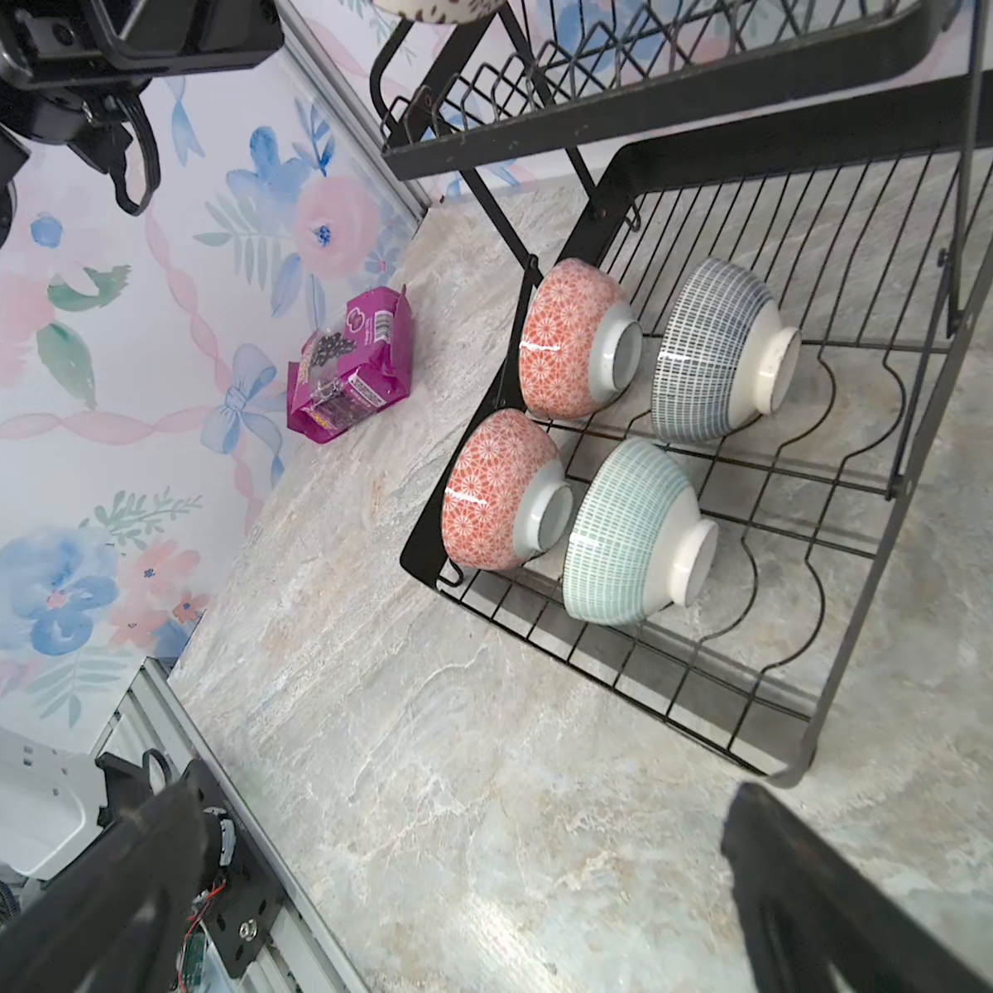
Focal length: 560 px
> I'd like to know the width of the purple snack bag at (352,370).
Best guess: 0.112 metres.
> What size is the purple snack bag at (352,370) along its longest edge?
0.172 metres, roughly.
> Not the pixel distance, the real one: how far is the dish rack at (815,194) from the purple snack bag at (352,370)?
~0.452 metres
